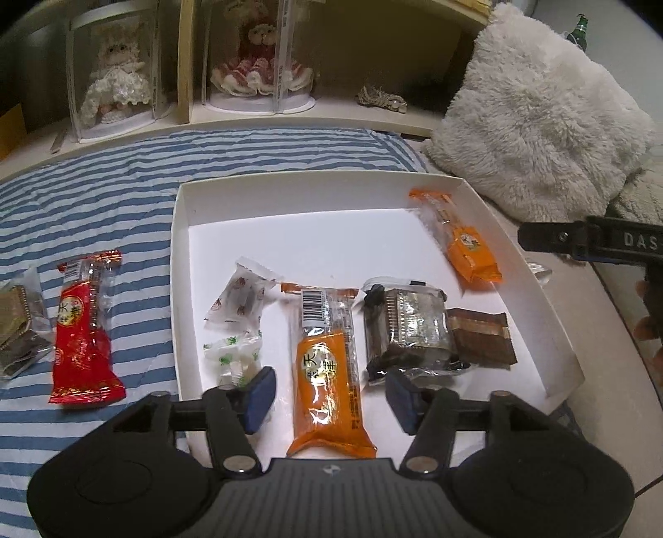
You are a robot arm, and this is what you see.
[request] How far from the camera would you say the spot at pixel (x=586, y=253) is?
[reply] 121 millimeters
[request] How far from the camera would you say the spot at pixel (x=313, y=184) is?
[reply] 286 millimeters
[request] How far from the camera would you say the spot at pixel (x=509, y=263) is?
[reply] 294 millimeters
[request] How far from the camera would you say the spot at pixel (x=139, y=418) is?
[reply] 78 millimeters
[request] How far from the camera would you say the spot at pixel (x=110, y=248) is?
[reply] 234 millimeters
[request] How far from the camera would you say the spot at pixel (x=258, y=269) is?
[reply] 235 millimeters
